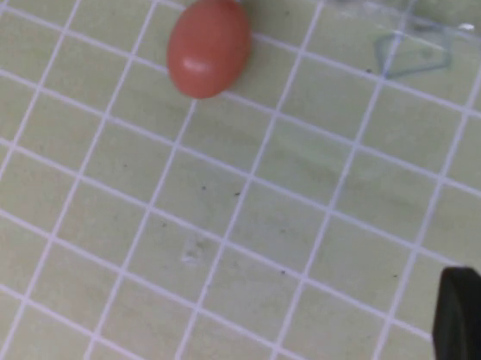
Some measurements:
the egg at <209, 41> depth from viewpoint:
0.27m
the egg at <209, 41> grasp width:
0.04m
